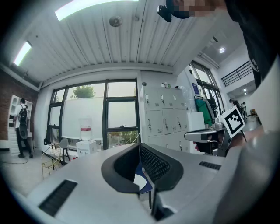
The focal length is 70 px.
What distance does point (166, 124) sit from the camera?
3.826ft

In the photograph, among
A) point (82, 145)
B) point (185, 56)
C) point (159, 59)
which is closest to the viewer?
point (82, 145)

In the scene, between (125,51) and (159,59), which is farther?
(159,59)

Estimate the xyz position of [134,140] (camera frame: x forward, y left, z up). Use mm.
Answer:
(1800, 125, -839)

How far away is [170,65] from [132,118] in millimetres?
2272

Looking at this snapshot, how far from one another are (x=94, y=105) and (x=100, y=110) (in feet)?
0.987

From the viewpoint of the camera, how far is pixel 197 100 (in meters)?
1.647

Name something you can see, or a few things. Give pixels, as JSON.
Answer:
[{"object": "water dispenser", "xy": [85, 142]}, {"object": "white cushion", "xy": [138, 181]}, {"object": "person", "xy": [22, 131]}, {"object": "blue chair", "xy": [146, 187]}]

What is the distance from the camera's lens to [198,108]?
5.102ft

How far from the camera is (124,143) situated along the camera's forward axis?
175.7 centimetres

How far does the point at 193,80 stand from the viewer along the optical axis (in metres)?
2.282

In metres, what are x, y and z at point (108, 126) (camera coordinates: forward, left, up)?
(1.761, 0.869, -0.435)

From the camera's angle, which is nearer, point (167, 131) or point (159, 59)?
point (167, 131)

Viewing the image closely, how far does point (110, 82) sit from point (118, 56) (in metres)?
0.903

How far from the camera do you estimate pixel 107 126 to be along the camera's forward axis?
1738mm

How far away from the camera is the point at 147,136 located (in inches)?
42.38

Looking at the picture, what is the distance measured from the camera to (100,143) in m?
1.644

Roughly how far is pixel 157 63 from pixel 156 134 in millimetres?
2227
